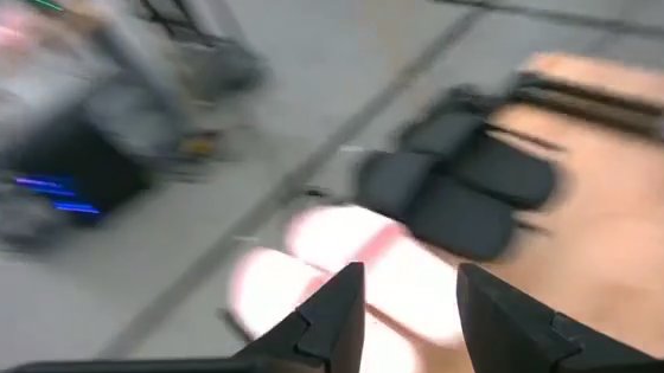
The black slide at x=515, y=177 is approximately 7.0 cm in width.
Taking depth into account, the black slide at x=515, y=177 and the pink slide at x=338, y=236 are 22.2 cm apart.
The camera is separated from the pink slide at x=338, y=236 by 45.4 cm.
